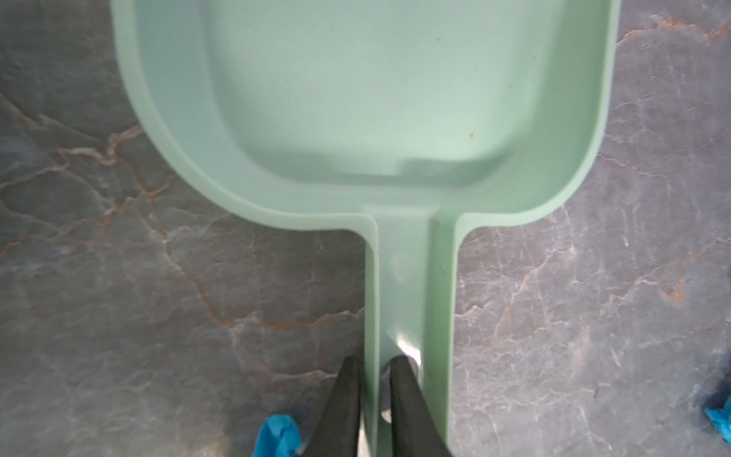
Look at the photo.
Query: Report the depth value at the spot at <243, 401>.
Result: I'd estimate 8.9 cm.
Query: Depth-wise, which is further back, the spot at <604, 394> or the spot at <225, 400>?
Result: The spot at <604, 394> is further away.
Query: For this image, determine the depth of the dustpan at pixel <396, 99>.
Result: About 10.0 cm from the camera.
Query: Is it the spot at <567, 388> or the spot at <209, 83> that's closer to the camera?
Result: The nearer one is the spot at <209, 83>.
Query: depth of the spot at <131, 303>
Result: I'd say 8.2 cm.
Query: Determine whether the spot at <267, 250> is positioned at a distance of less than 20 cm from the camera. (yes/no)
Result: yes
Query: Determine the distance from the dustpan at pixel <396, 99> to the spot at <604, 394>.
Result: ~17.1 cm
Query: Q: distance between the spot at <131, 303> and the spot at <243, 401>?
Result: About 4.8 cm.
